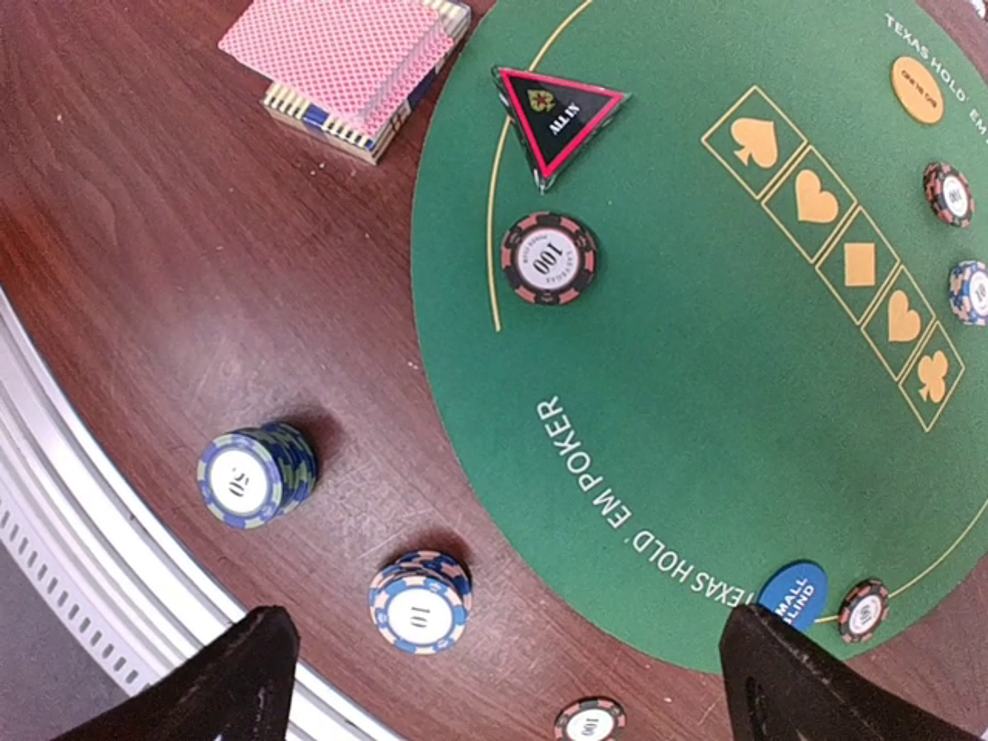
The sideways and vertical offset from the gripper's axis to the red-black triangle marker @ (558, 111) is 2 centimetres right and 11 centimetres up.
